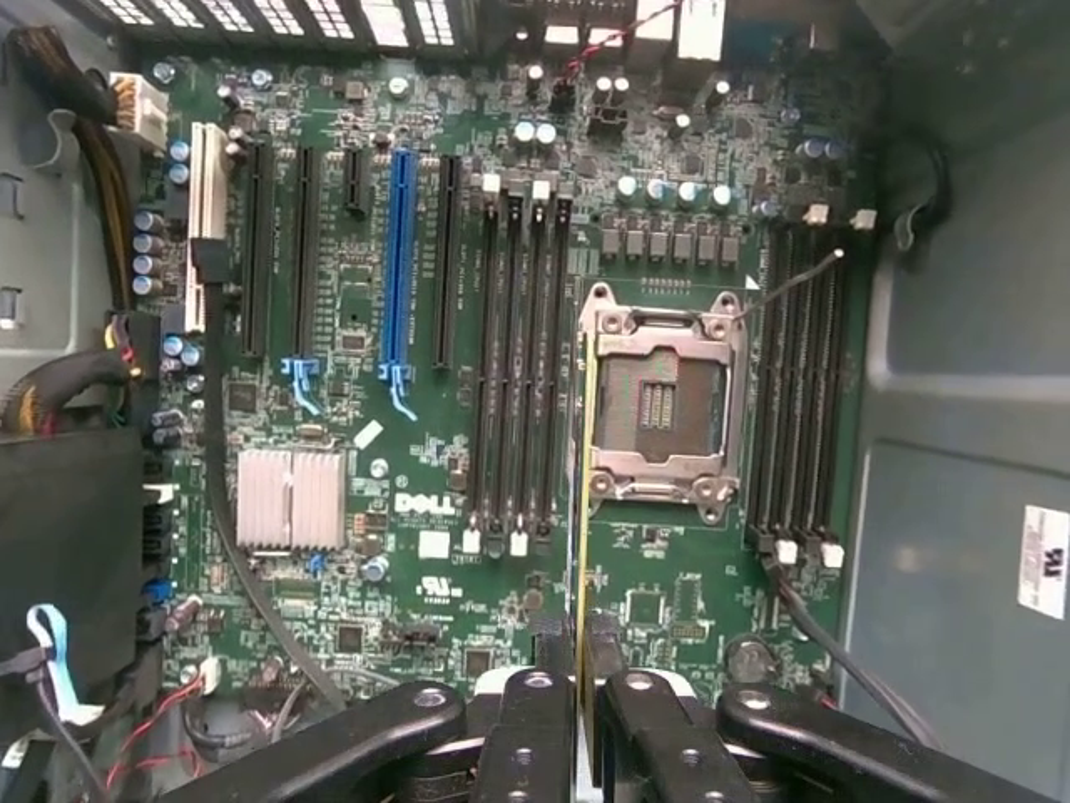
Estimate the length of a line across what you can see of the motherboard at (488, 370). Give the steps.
Real size ≈ 30.3 cm
Edges: (163, 367), (857, 374)
Apparent size = √((857 - 163)² + (374 - 367)²) = 694 px
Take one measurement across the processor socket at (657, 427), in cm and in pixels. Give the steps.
Real size ≈ 8.4 cm
Edges: (653, 500), (666, 310)
Apparent size = √((666 - 653)² + (500 - 310)²) = 190 px
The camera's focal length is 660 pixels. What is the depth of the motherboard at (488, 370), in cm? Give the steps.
Depth = focal length × real size / apparent size = 660 × 30.3 / 694 = 28.8 cm
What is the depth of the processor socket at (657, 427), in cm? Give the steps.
Depth = focal length × real size / apparent size = 660 × 8.4 / 190 = 29.2 cm
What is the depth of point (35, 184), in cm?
23.7
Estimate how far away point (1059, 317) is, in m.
0.20
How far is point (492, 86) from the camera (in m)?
0.28
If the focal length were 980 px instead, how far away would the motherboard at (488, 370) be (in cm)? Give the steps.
Depth = focal length × real size / apparent size = 980 × 30.3 / 694 = 42.8 cm
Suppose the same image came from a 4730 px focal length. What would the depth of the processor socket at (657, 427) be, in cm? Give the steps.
Depth = focal length × real size / apparent size = 4730 × 8.4 / 190 = 209.1 cm
